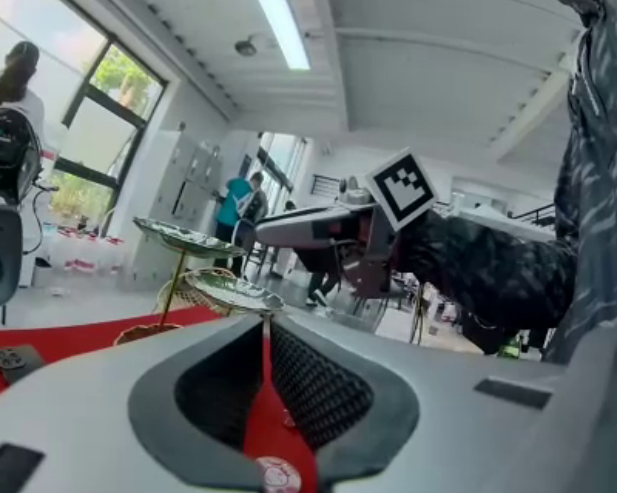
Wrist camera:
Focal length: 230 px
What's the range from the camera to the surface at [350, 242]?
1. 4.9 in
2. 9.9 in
2.
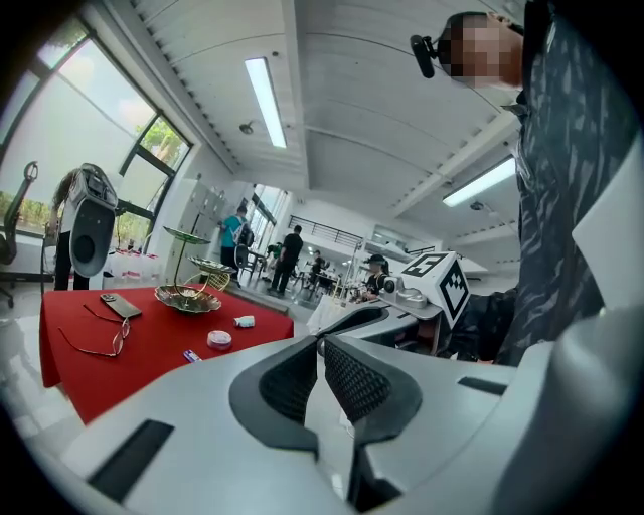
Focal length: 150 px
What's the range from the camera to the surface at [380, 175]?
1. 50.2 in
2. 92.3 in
2.
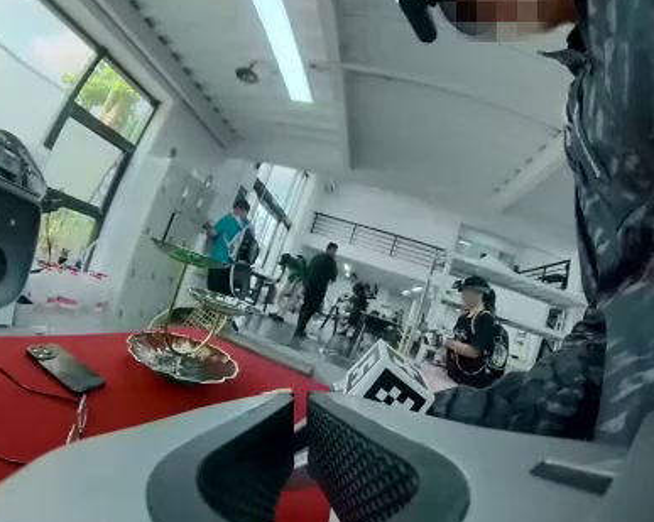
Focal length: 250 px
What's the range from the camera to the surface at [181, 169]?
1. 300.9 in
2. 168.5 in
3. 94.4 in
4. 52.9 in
3.
